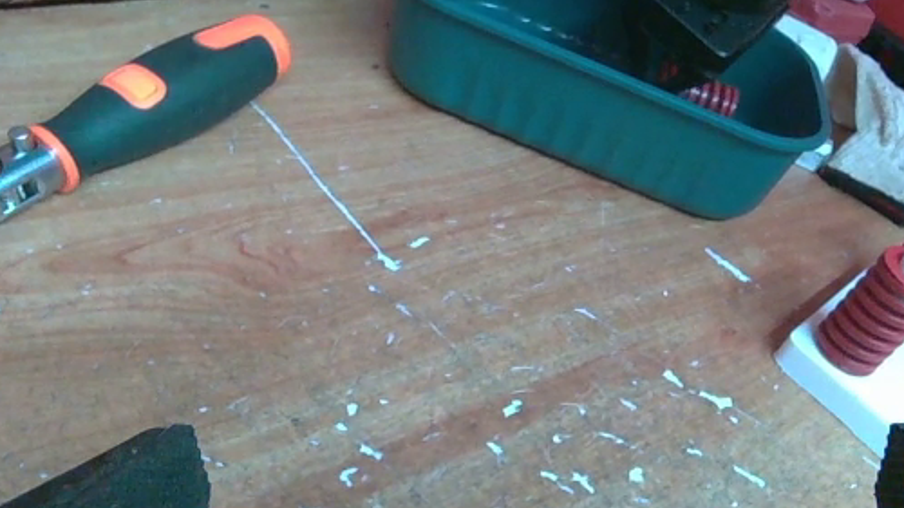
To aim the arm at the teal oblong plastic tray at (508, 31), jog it 16 mm left and 6 mm up.
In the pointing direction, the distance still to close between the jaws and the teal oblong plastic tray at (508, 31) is 257 mm.
